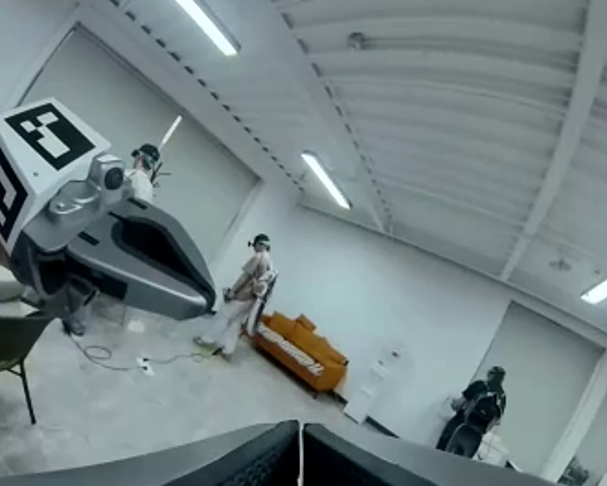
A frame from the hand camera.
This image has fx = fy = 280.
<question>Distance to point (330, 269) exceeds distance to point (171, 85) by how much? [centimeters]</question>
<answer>135</answer>
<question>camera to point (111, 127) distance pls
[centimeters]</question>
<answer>296</answer>
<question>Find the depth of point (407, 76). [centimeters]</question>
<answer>176</answer>
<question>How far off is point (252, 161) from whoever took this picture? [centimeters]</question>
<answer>440</answer>
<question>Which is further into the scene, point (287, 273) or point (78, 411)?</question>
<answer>point (287, 273)</answer>
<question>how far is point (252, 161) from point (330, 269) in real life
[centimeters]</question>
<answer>217</answer>
